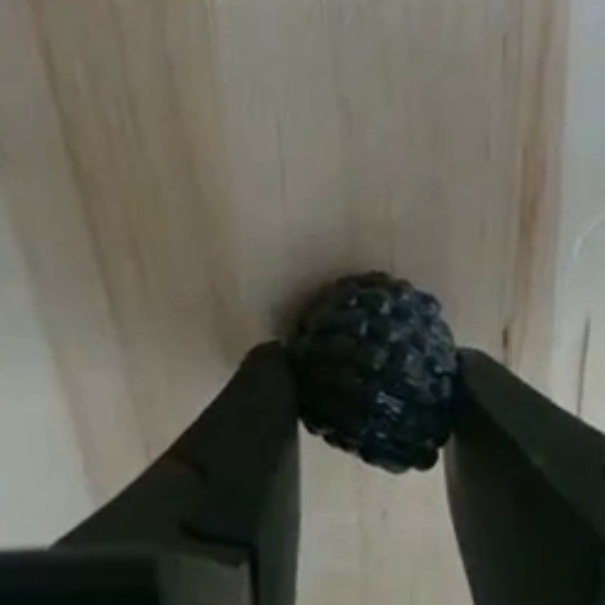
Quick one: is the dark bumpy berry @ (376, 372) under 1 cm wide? no
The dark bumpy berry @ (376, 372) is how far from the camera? 9 cm
